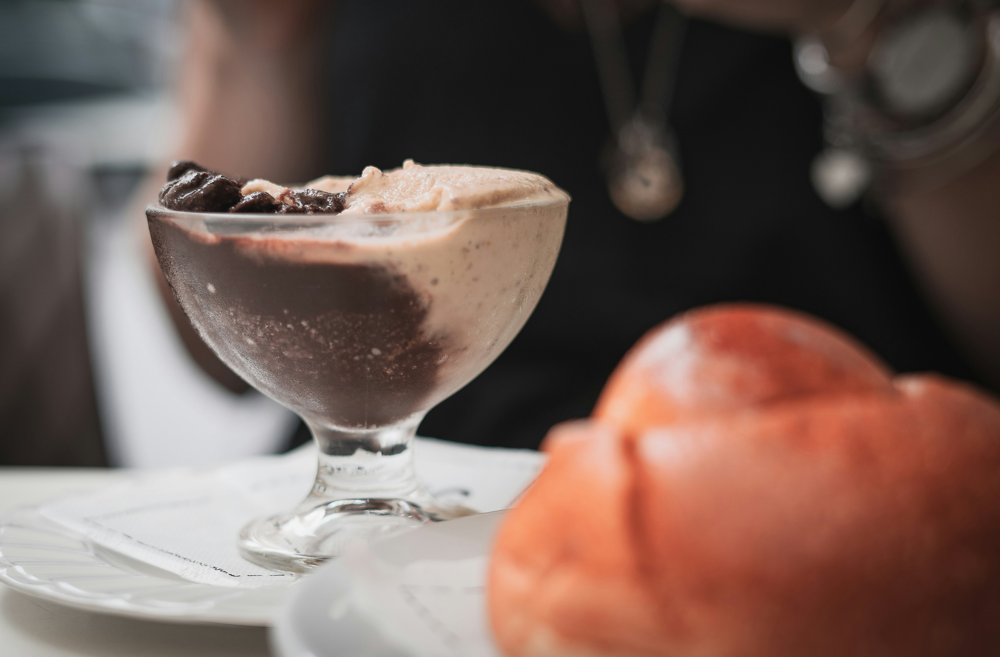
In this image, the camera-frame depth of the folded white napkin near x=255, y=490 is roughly 31.6 cm.
